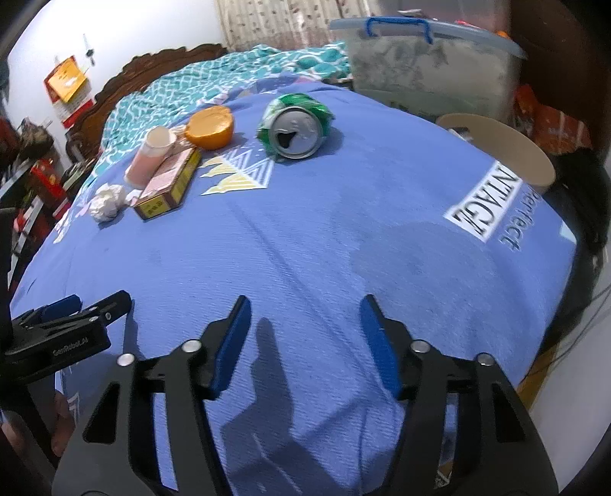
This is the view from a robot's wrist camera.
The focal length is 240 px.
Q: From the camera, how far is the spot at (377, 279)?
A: 132 millimetres
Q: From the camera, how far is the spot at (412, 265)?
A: 131 millimetres
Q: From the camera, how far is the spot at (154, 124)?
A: 818 millimetres
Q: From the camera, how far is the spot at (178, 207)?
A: 228 millimetres
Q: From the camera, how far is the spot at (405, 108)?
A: 449 millimetres
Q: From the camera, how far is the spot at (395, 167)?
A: 196 millimetres
